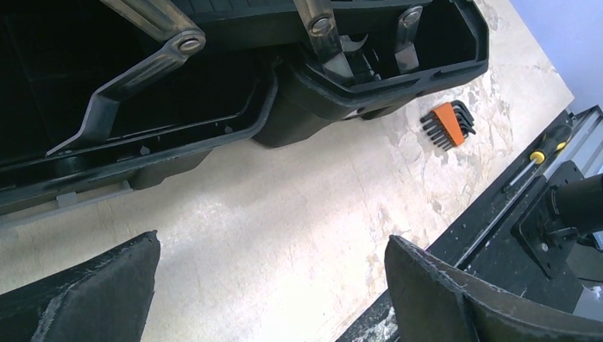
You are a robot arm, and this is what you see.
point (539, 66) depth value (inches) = 24.1
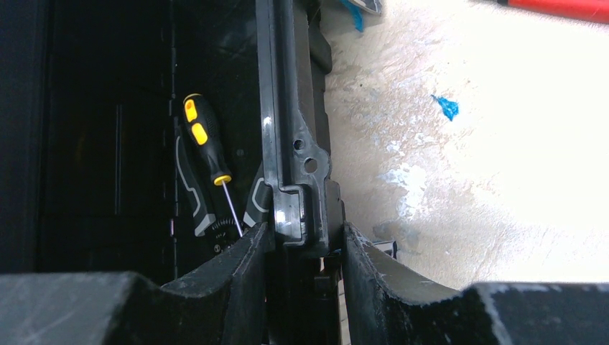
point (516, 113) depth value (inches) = 7.3
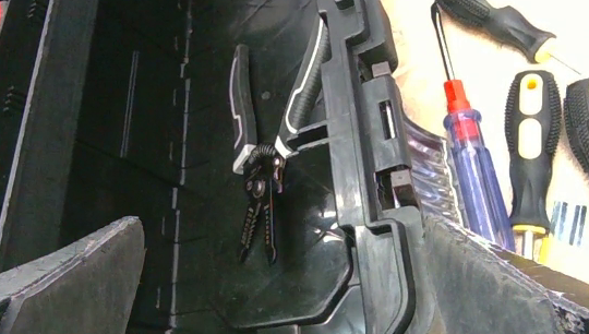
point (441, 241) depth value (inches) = 5.2
